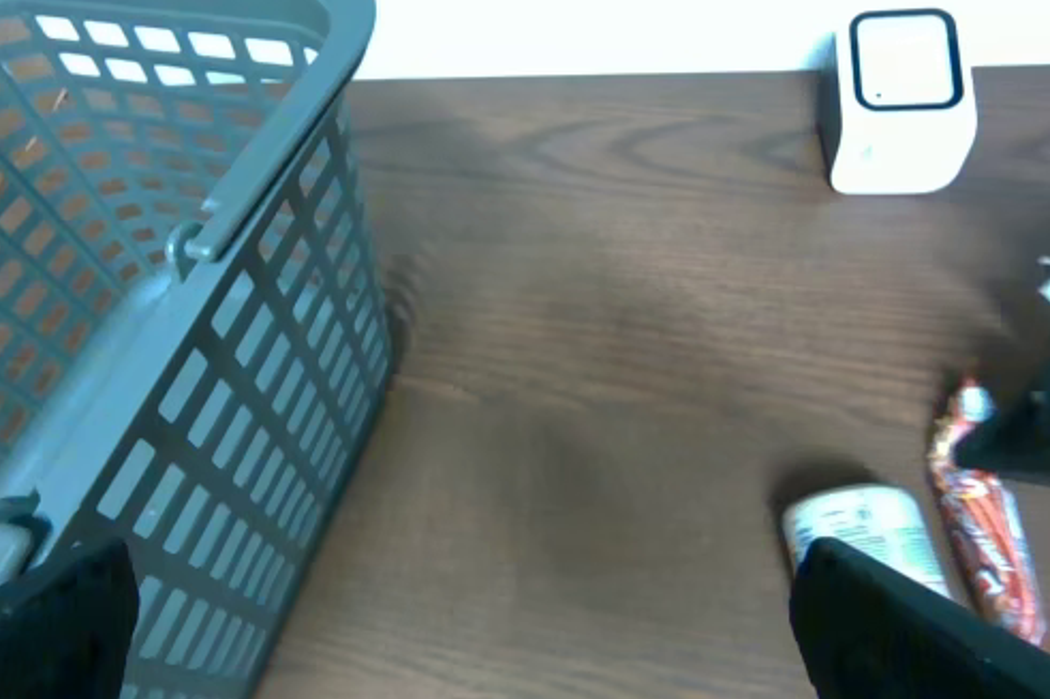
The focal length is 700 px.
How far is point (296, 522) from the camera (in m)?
0.382
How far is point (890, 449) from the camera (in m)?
0.428
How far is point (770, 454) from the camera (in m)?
0.438
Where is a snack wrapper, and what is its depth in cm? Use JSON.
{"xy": [978, 505], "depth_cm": 39.4}
